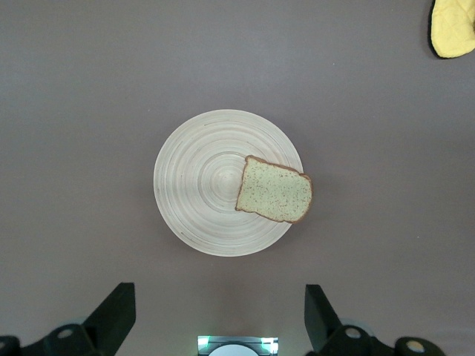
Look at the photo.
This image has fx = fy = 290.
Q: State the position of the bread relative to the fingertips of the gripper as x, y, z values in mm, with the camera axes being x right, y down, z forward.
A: (81, -41, 394)
